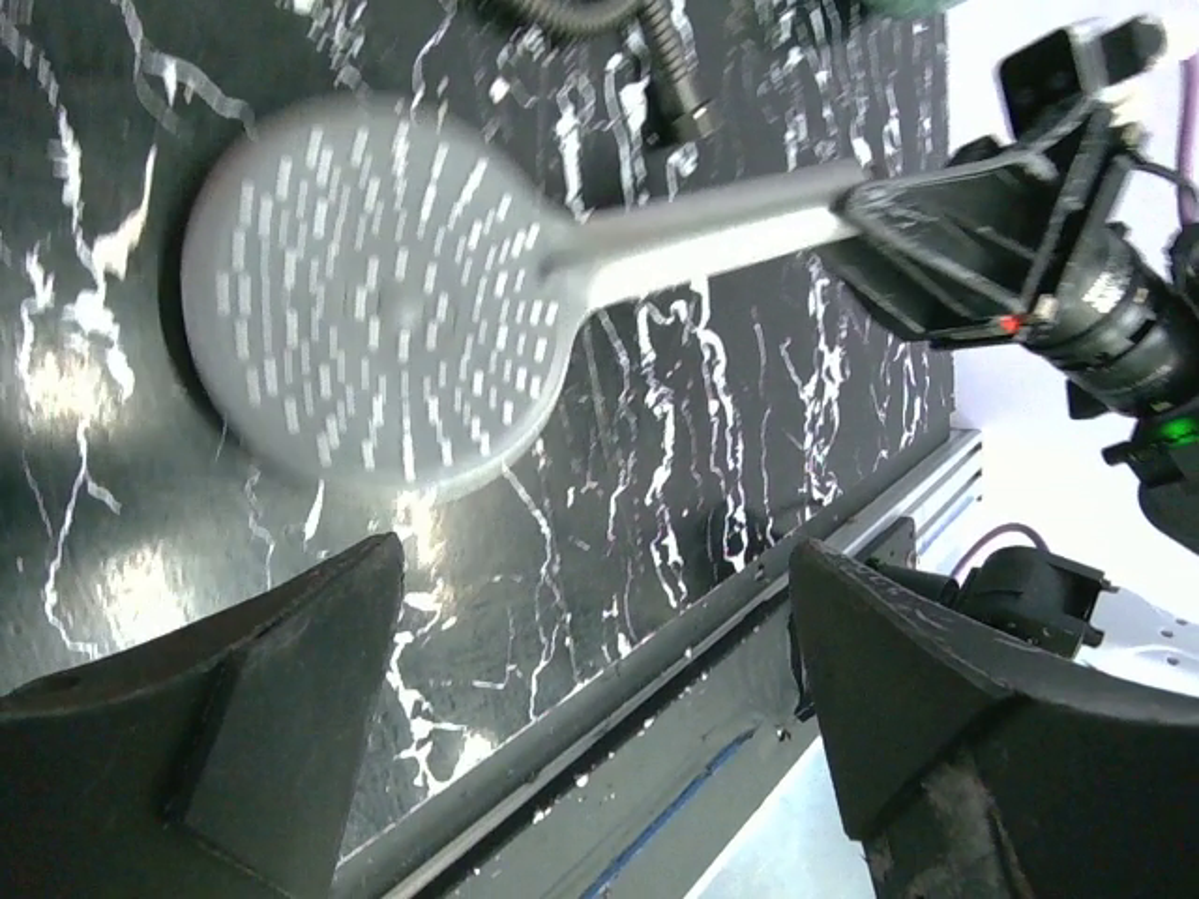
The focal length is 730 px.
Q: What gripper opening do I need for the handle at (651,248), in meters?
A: I'd put it at 0.029m.
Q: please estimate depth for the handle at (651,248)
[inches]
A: The handle at (651,248) sits about 9.8in away.
